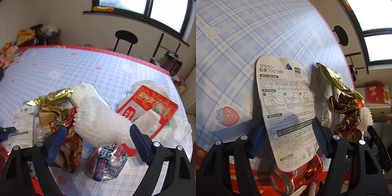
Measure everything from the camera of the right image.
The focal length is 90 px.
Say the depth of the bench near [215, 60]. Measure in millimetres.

In camera coordinates, the bench near [215, 60] has a depth of 84 mm.

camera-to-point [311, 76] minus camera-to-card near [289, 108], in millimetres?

Relative to the card near [289, 108], point [311, 76] is further back by 92 mm.

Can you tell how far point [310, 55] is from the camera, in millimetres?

Point [310, 55] is at a depth of 234 mm.

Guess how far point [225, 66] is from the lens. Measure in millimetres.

From the lens, point [225, 66] is about 96 mm away.

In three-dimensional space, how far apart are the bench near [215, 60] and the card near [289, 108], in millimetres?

The straight-line distance between the bench near [215, 60] and the card near [289, 108] is 131 mm.

